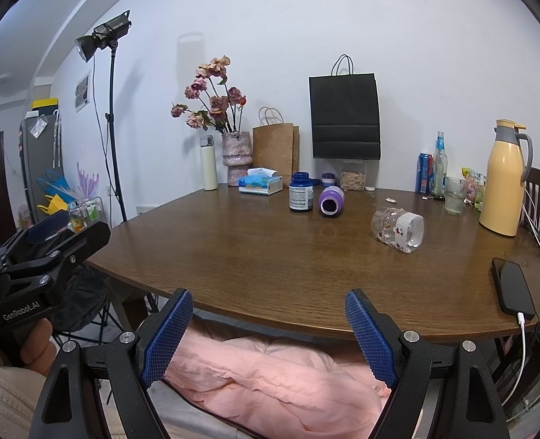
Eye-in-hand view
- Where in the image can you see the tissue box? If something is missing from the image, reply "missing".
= column 260, row 185
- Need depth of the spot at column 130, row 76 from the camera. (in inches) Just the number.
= 43.8
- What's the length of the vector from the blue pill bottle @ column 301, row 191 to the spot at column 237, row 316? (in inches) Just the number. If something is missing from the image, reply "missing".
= 15.1
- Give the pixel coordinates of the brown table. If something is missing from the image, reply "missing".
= column 272, row 257
